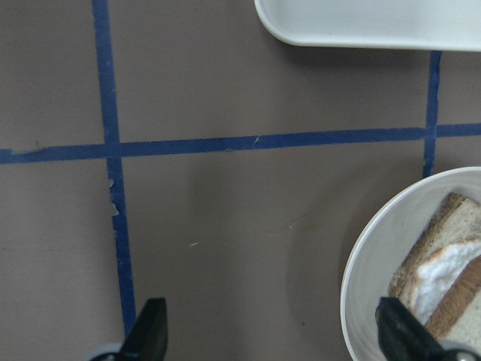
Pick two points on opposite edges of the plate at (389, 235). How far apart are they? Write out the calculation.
Actual size: about 14.6 cm
Edges: (345, 341), (450, 170)
Apparent size = sqrt((450 - 345)^2 + (341 - 170)^2) = 201 px
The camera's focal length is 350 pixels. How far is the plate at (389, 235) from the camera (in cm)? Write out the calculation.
Distance = focal length * actual size / apparent size = 350 * 14.6 / 201 = 25.4 cm
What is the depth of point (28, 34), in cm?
21.9
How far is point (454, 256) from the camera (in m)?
0.266
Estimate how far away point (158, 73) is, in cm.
23.4
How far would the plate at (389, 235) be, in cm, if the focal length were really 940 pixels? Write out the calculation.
Distance = focal length * actual size / apparent size = 940 * 14.6 / 201 = 68.3 cm
